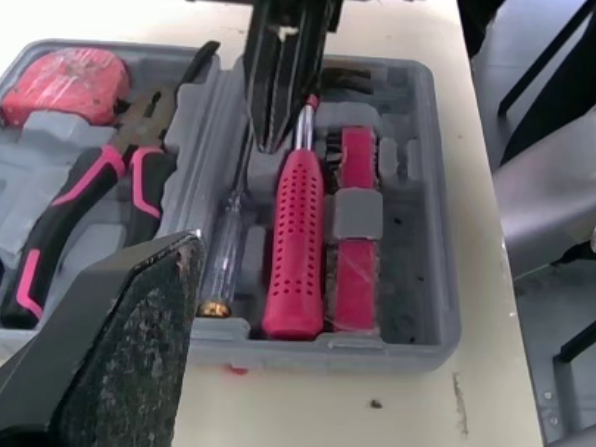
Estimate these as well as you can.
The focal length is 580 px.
Q: If you measured straight from pixel (318, 238) to pixel (215, 52) with a ruler, what would you get (centimeters)?
A: It comes to 14.9 centimeters.
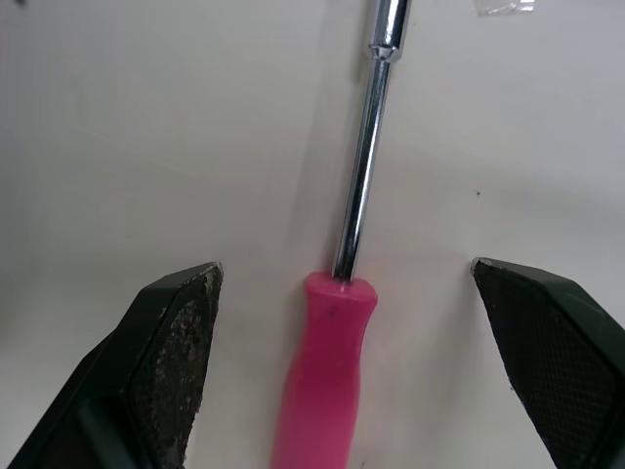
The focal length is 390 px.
Q: If you measured straight from pixel (435, 255) to pixel (472, 119) with a ruler, what would you get (centimeters)?
A: It comes to 3.5 centimeters.
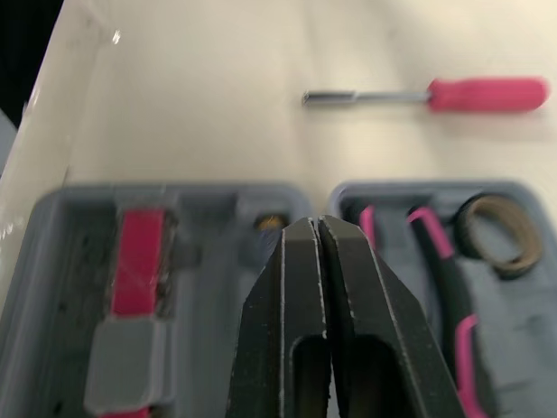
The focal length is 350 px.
Q: If you measured straight from pixel (75, 53) to pixel (383, 129) with a ruler, what would you get (centimeters)?
A: It comes to 20.6 centimeters.
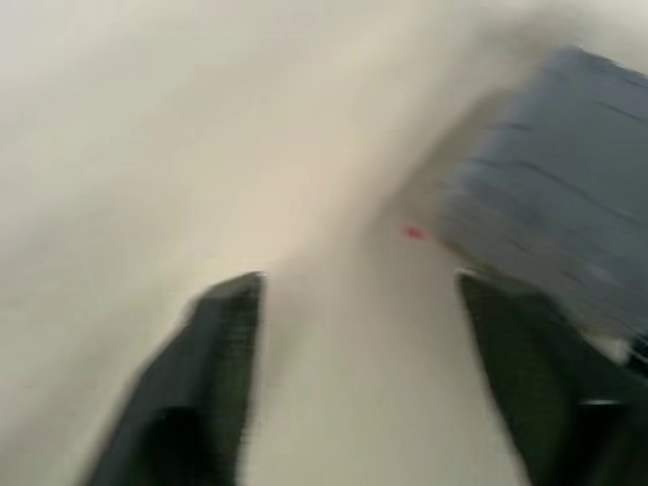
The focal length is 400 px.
Q: If you measured straight from pixel (535, 331) to pixel (495, 315) with a ruler, what would you get (centimeters)?
A: It comes to 1.5 centimeters.
